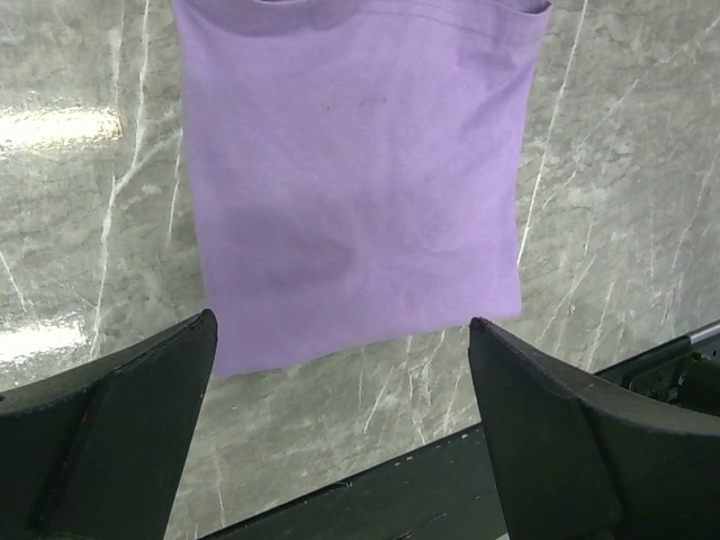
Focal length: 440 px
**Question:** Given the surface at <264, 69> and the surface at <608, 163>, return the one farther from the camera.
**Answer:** the surface at <608, 163>

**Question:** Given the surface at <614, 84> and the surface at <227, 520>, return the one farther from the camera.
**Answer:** the surface at <614, 84>

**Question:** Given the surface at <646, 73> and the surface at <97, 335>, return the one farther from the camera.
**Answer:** the surface at <646, 73>

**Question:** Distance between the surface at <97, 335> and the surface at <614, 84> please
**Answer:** approximately 0.427 m

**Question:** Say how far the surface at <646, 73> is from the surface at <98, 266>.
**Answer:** approximately 0.453 m

